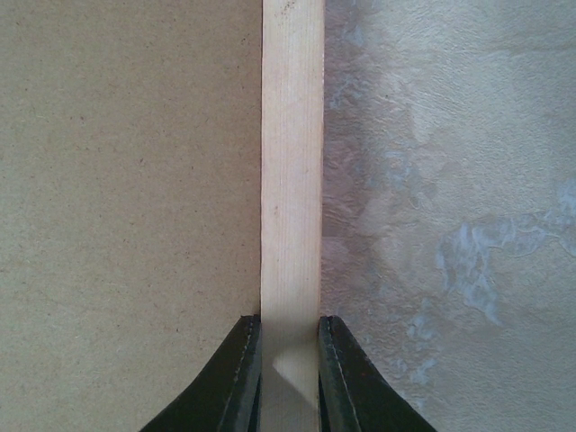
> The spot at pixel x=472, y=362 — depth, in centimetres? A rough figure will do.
Somewhere near 11 centimetres.
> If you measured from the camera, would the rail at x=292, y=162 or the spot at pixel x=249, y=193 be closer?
The rail at x=292, y=162.
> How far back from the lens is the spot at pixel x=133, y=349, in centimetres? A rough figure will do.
The depth is 11 centimetres.
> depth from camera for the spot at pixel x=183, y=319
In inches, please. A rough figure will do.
It's about 4 inches away.
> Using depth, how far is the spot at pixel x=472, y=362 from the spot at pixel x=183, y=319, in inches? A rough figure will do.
4 inches
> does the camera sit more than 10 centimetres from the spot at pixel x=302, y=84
Nope.
